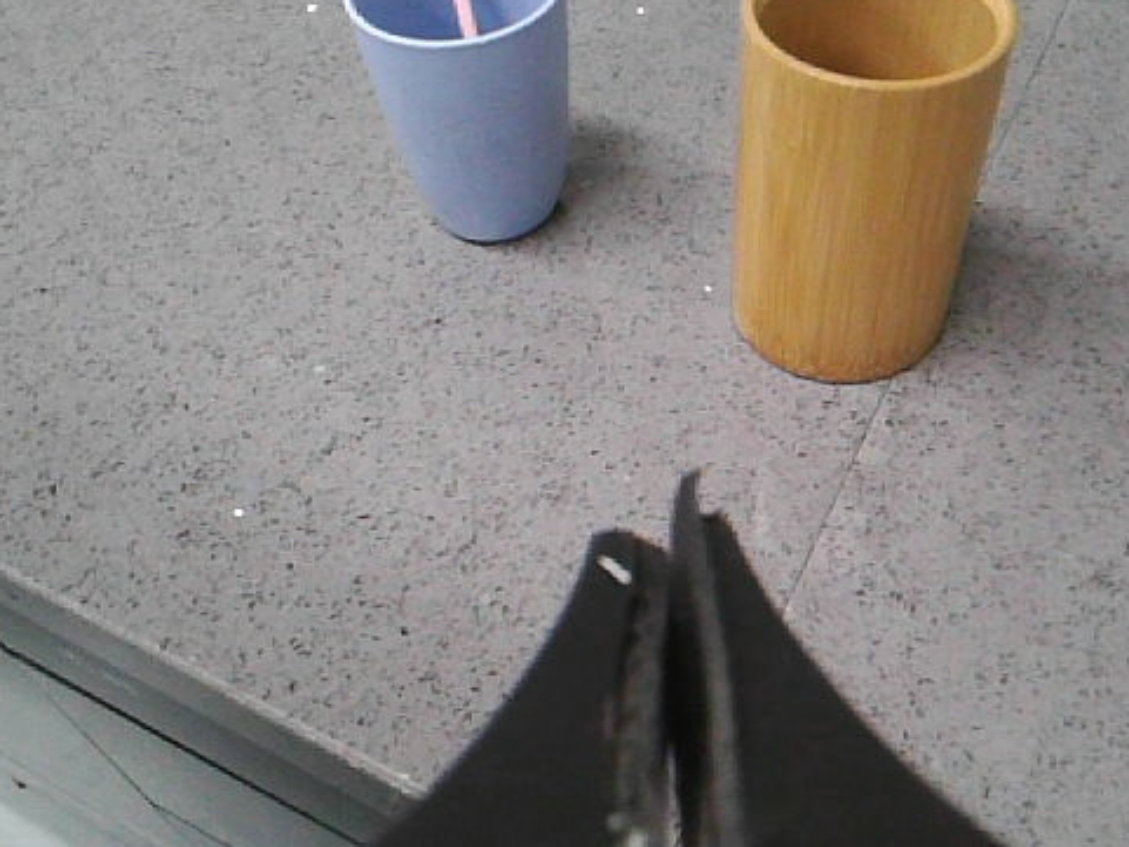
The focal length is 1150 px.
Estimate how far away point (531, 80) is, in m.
0.41
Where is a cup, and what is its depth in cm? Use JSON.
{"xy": [465, 80], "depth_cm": 39.5}
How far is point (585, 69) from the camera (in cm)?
55.3
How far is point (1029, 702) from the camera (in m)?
0.33
